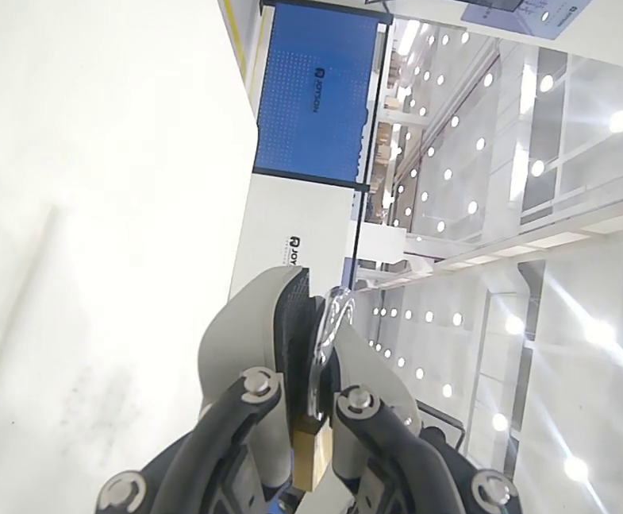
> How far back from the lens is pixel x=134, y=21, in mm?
262 mm.
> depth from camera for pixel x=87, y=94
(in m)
Around 0.226 m.
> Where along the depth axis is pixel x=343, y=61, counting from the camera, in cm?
About 338.7 cm from the camera.
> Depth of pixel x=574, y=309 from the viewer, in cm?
621.8 cm, roughly.
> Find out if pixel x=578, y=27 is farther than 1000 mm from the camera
yes
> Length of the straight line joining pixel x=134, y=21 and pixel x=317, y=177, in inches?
roughly 122.6 in
